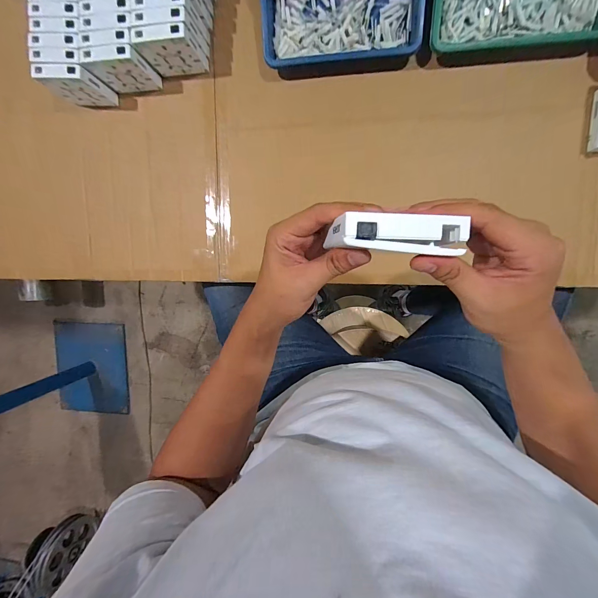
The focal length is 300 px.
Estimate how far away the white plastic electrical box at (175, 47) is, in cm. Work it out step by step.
Endpoints: (140, 54), (208, 55)
True span ≈ 11.1 cm
Span in the image = √((208 − 140)² + (55 − 54)²) = 68 px
Depth = focal length × true span ÷ span in the image = 300 × 11.1 ÷ 68 = 49.0 cm
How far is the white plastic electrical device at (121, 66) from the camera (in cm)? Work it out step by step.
Endpoints: (79, 50), (162, 88)
True span ≈ 15.3 cm
Span in the image = √((162 − 79)² + (88 − 50)²) = 91 px
Depth = focal length × true span ÷ span in the image = 300 × 15.3 ÷ 91 = 50.4 cm
